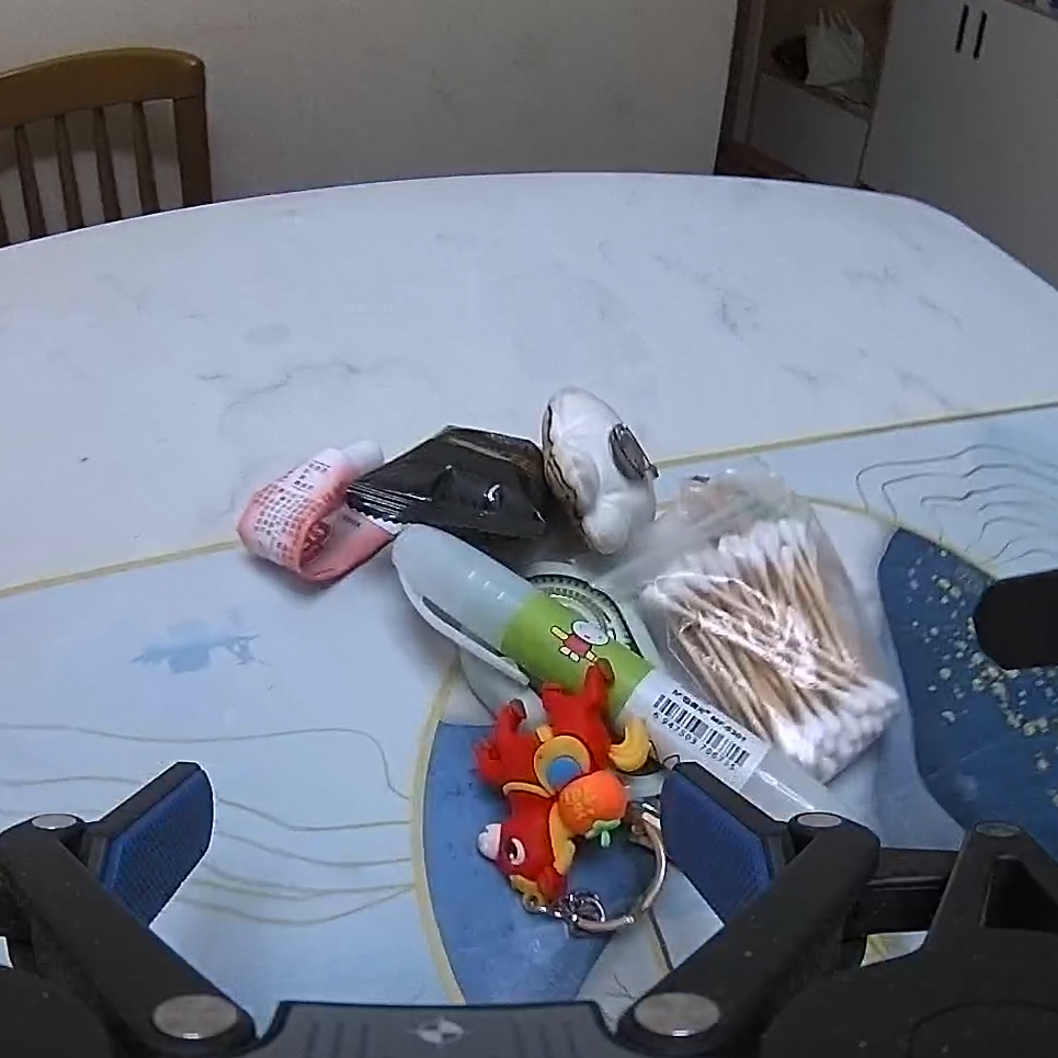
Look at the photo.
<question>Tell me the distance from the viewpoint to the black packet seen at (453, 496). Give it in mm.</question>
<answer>Around 227 millimeters.</answer>
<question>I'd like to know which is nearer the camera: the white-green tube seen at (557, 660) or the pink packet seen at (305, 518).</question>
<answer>The white-green tube sits closer.</answer>
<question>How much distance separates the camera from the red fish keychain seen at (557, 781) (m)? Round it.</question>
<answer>Around 0.18 meters.</answer>
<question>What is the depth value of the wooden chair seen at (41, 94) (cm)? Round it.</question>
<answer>Approximately 80 centimeters.</answer>
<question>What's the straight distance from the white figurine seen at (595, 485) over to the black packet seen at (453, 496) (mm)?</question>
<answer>Close to 42 millimeters.</answer>
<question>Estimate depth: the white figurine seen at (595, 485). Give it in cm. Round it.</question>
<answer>I'd estimate 23 centimeters.</answer>
